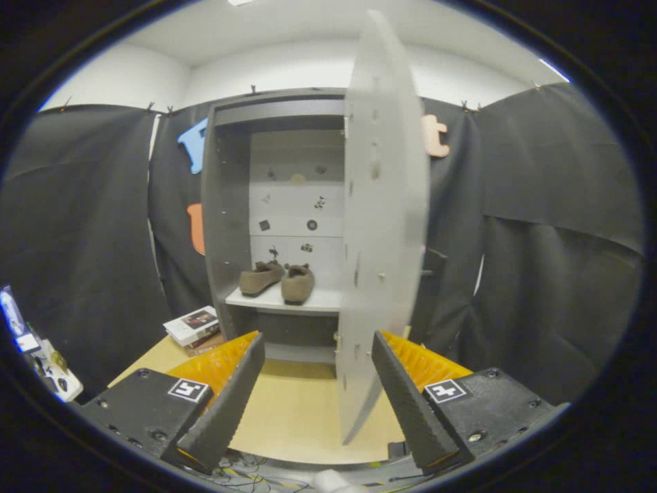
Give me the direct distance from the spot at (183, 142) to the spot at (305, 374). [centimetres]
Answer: Roughly 134.4 centimetres.
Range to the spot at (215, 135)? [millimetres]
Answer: Roughly 479 millimetres from the viewpoint.
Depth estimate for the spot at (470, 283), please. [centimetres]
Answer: 102.2 centimetres, roughly.
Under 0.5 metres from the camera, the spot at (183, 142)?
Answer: Nope
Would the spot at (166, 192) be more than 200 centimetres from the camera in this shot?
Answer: Nope
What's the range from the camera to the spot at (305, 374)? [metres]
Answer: It's roughly 0.665 metres from the lens.
